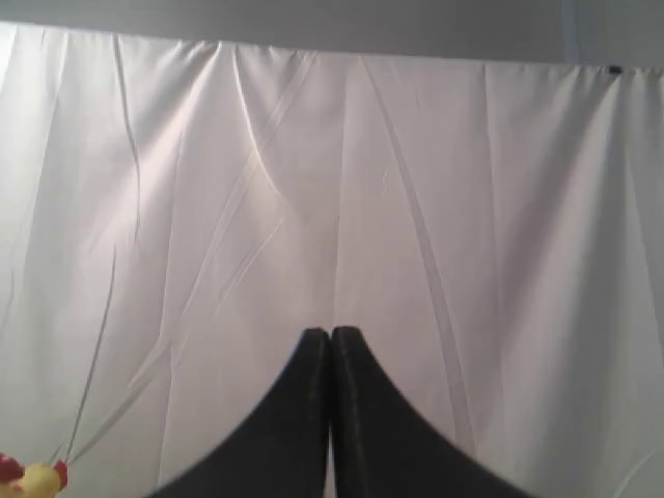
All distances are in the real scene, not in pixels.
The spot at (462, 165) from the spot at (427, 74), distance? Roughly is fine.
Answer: approx. 194 millimeters
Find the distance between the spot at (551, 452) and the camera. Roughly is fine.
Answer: approx. 762 millimeters
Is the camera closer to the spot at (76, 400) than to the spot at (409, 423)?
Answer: no
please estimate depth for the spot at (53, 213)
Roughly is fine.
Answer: approx. 911 millimeters
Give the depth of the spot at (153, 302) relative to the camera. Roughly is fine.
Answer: approx. 842 millimeters
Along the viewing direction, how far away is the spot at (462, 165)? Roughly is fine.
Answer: approx. 912 millimeters
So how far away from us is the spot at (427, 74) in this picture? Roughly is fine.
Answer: approx. 967 millimeters
